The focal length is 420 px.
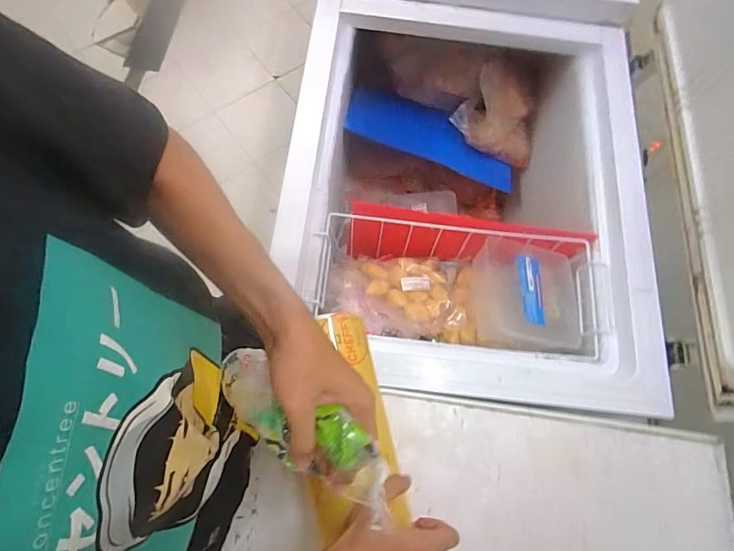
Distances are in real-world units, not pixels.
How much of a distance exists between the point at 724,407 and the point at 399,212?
1.927 feet

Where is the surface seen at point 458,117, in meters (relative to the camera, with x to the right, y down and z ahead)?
(0.247, -0.425, 1.144)

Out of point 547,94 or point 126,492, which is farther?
point 547,94

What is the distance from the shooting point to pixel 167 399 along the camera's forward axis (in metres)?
0.277

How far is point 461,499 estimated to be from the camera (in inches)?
22.00

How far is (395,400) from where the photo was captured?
1.975ft

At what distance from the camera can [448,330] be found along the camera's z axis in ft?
2.712

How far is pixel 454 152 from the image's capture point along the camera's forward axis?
1157 millimetres

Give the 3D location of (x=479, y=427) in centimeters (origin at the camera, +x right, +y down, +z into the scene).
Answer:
(15.8, 21.2, 59.3)

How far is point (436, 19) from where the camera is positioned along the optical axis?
93.7 centimetres

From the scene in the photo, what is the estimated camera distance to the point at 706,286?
654mm

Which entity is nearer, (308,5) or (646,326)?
(646,326)

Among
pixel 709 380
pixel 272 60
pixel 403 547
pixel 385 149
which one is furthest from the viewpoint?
pixel 272 60

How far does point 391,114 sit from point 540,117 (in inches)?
15.44

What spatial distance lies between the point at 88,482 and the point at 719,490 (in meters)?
0.739

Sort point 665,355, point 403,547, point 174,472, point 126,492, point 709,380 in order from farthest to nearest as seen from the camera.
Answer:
point 665,355
point 709,380
point 403,547
point 174,472
point 126,492

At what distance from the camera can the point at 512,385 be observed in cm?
68.8

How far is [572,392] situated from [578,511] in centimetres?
17.9

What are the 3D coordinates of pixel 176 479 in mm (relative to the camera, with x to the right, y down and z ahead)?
(-134, 144, 299)

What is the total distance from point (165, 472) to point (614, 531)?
57.3 cm

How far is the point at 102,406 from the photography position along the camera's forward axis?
22.8cm

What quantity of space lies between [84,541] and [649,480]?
25.77 inches

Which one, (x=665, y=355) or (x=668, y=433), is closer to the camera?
(x=668, y=433)
